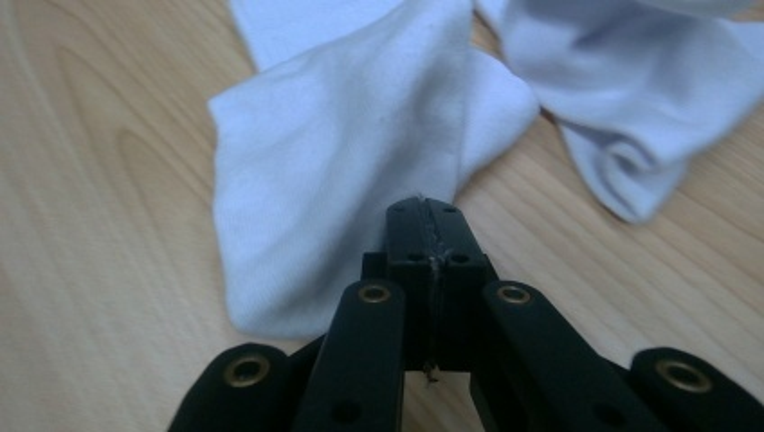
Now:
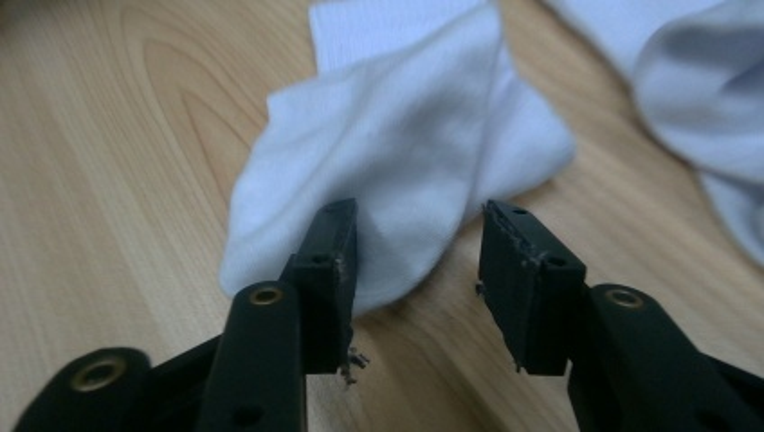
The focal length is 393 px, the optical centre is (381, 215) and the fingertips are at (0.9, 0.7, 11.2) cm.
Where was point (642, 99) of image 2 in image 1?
[509, 56]
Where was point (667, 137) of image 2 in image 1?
[537, 93]
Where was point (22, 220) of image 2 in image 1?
out of view
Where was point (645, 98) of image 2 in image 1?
[512, 54]
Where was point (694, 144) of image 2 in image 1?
[555, 98]
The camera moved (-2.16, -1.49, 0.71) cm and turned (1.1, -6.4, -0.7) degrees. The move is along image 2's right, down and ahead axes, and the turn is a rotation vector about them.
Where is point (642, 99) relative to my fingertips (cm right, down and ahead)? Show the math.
Match in image 1: (509, 56)
Lens distortion: small
With the camera's turn undone = (509, 56) rotated by (-1.1, 6.4, 0.7) degrees = (560, 60)
Shift in x = 560 - 642 = -82 px
Pixels from centre = 560 - 381 = 179 px
Depth = (focal length * move right - pixels from centre * move ahead) / shift = (393 * (-2.16) - 179 * 0.71) / (-82) = (-848.88 - 127.09) / (-82) = -975.97 / (-82) = 11.9 cm
Right of the camera = (x - centre x) * depth / focal length = (642 - 381) * 11.9 / 393 = 7.9 cm
Down from the camera = (y - centre y) * depth / focal length = (99 - 215) * 11.9 / 393 = -3.5 cm
From the fingertips = (right, down, depth) - fingertips = (7.9, -3.5, 11.9) - (0.9, 0.7, 11.2) = (7.0, -4.2, 0.7) cm
Would closing now pinch that exact spot? no
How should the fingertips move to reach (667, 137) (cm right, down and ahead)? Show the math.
Match in image 1: (537, 93)
Lens distortion: small
With the camera's turn undone = (537, 93) rotated by (-1.1, 6.4, 0.7) degrees = (591, 97)
Shift in x = 591 - 667 = -76 px
Pixels from centre = 591 - 381 = 210 px
Depth = (focal length * move right - pixels from centre * move ahead) / shift = (393 * (-2.16) - 210 * 0.71) / (-76) = (-848.88 - 149.1) / (-76) = -997.98 / (-76) = 13.1 cm
Right of the camera = (x - centre x) * depth / focal length = (667 - 381) * 13.1 / 393 = 9.5 cm
Down from the camera = (y - centre y) * depth / focal length = (137 - 215) * 13.1 / 393 = -2.6 cm
From the fingertips = (right, down, depth) - fingertips = (9.5, -2.6, 13.1) - (0.9, 0.7, 11.2) = (8.6, -3.3, 1.9) cm
Would closing now pinch that exact spot? no
